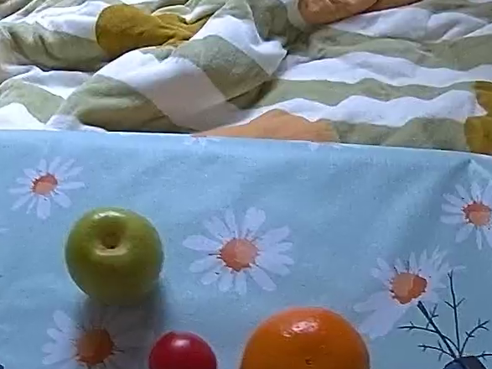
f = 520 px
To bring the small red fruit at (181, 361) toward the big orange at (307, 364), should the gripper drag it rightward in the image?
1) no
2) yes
2) yes
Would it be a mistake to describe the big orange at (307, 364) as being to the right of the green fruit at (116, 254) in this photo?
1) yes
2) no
2) no
